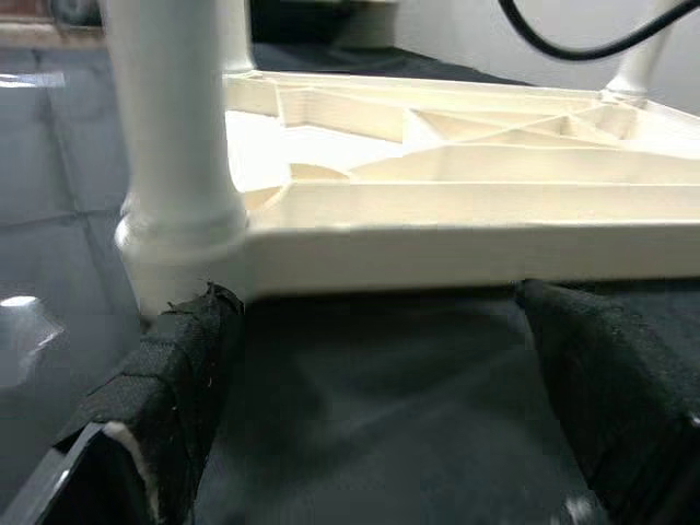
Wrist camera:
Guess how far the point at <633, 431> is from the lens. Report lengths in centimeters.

6.6 centimeters

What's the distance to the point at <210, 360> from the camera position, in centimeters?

7.8 centimeters

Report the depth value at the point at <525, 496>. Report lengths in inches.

4.5 inches

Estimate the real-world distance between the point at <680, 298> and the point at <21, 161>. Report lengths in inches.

14.8 inches

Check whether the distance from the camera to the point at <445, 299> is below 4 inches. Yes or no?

No

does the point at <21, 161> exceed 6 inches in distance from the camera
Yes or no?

Yes

